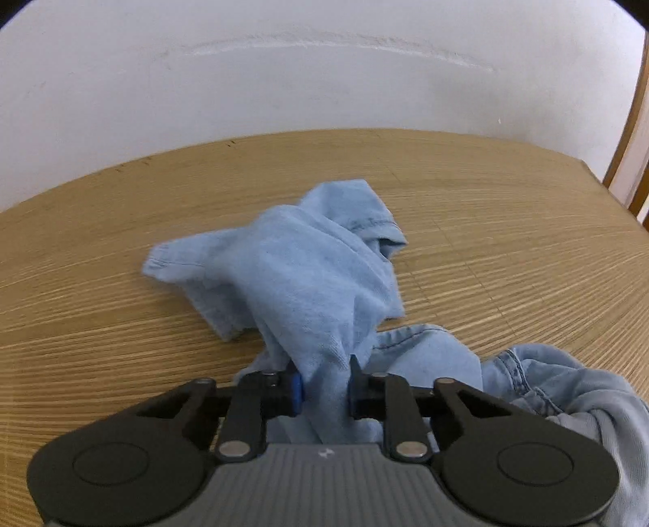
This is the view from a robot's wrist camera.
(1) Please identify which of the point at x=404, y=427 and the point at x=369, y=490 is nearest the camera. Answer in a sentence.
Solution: Looking at the point at x=404, y=427 and the point at x=369, y=490, what sits nearer the lens is the point at x=369, y=490.
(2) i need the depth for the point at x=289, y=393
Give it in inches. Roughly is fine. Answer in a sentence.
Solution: The point at x=289, y=393 is at a depth of 4 inches.
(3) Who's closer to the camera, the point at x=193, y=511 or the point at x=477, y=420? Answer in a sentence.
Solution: Between the point at x=193, y=511 and the point at x=477, y=420, the one closer to the camera is the point at x=193, y=511.
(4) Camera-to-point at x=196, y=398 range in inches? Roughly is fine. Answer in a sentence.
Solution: Along the camera's viewing axis, the point at x=196, y=398 is 3 inches out.
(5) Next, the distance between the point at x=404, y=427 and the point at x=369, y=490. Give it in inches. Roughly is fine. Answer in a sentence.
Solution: From the point at x=404, y=427 to the point at x=369, y=490 it is 1 inch.
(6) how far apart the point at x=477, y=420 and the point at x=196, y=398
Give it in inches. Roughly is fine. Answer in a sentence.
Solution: The Euclidean distance from the point at x=477, y=420 to the point at x=196, y=398 measures 3 inches.
